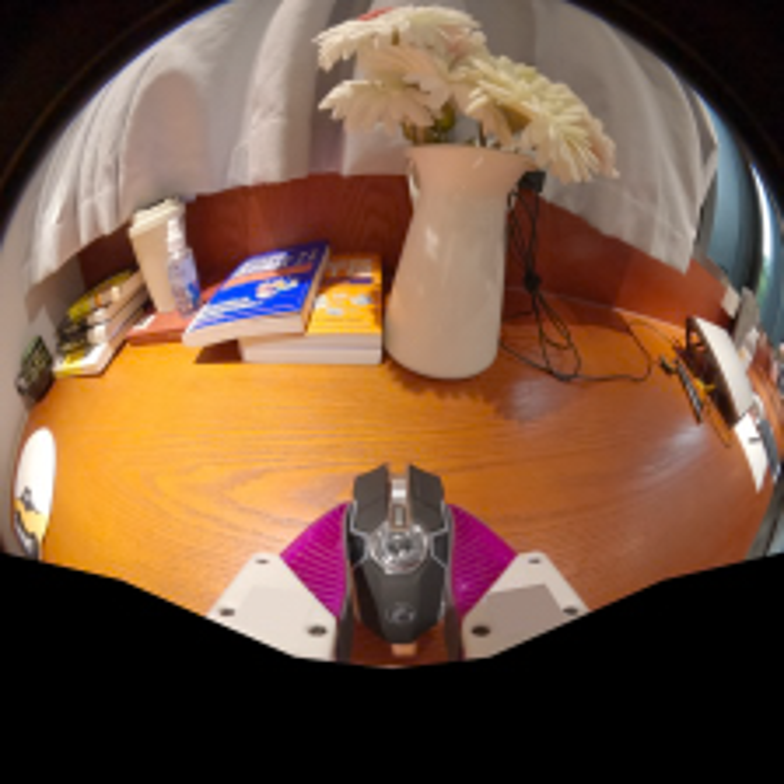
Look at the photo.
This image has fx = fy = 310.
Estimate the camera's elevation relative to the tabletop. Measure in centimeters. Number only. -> 20.6
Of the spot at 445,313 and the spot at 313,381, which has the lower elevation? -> spot at 313,381
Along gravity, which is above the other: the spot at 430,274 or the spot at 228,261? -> spot at 430,274
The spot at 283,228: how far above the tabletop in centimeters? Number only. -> 9.2
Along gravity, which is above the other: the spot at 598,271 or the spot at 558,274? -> spot at 598,271
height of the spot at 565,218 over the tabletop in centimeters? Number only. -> 15.0
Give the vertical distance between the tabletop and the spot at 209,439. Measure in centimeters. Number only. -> 0.0
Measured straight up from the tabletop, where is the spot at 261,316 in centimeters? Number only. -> 5.8
